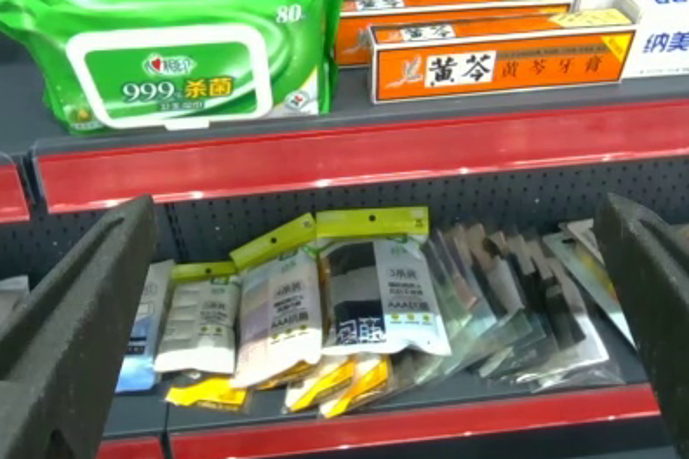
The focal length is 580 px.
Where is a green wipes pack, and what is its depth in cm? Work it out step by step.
Location: (178, 42)
Edge pixels: (35, 58), (336, 23)
Size in the image = √((336 - 35)² + (58 - 23)²) = 303 px
Actual size ≈ 18.6 cm
Distance from the camera = focal length × actual size / size in the image = 580 × 18.6 / 303 = 35.6 cm
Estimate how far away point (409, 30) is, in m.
0.402
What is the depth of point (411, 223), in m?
0.792
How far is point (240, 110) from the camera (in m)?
0.380
